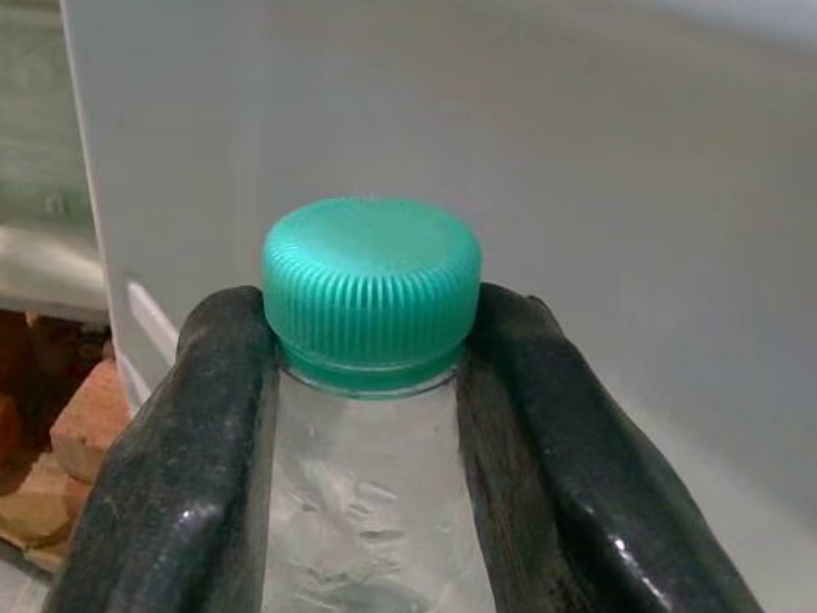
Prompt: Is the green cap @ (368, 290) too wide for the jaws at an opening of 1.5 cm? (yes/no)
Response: Yes.

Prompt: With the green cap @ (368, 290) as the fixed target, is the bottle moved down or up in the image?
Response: up

